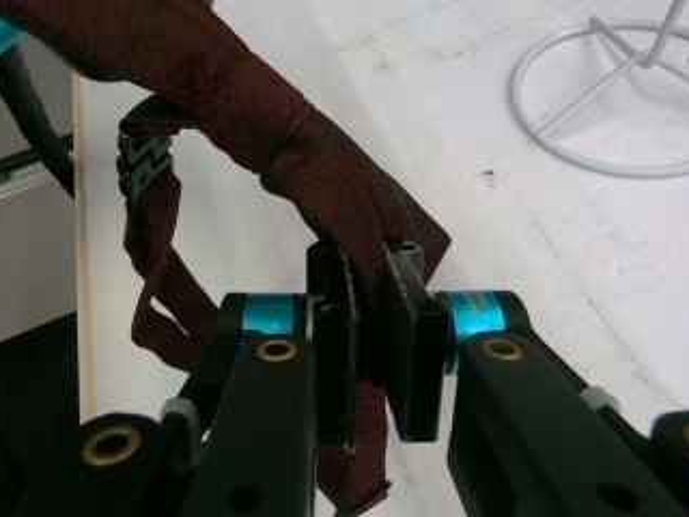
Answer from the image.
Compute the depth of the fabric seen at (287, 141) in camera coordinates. It's about 0.09 m away.
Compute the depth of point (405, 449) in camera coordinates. It's about 0.22 m away.
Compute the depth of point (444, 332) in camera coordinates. It's about 0.08 m away.
